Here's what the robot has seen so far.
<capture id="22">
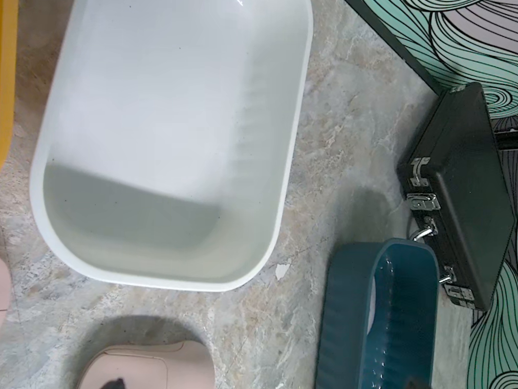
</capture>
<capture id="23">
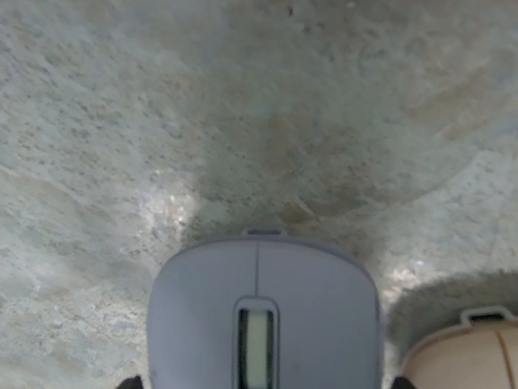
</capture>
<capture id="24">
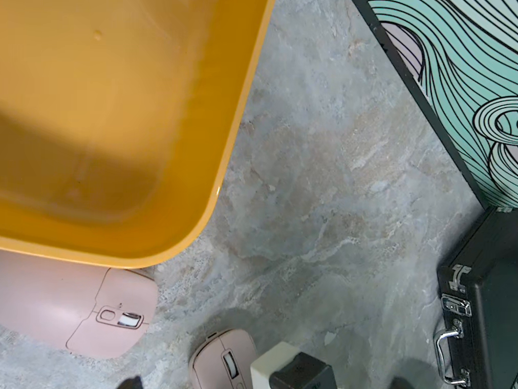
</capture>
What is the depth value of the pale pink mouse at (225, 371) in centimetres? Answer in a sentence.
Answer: It's about 28.9 cm away.
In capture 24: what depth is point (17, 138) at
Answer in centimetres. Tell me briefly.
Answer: 20.5 cm.
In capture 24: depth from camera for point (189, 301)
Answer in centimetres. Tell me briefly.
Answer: About 28.5 cm.
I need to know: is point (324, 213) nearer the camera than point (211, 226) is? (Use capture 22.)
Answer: no
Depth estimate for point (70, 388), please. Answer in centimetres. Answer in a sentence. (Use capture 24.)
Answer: It's 23.7 cm away.
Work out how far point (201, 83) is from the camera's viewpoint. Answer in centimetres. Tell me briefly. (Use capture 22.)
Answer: About 28.9 cm from the camera.
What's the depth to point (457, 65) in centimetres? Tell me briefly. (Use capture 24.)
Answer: About 43.9 cm from the camera.
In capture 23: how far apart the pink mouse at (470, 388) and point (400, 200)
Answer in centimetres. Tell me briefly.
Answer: Close to 5.2 cm.
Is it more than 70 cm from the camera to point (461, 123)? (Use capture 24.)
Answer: no
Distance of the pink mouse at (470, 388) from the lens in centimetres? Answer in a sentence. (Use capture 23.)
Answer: Its depth is about 9.2 cm.
